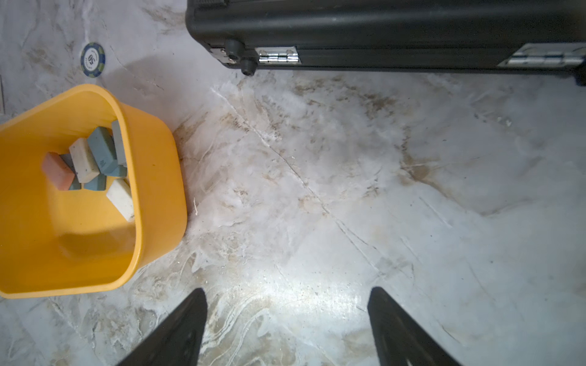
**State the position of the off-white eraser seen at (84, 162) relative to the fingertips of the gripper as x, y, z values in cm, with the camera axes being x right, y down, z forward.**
-23.6, -7.2, 14.2

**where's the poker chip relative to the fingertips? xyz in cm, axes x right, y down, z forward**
-24.6, -20.0, 16.3

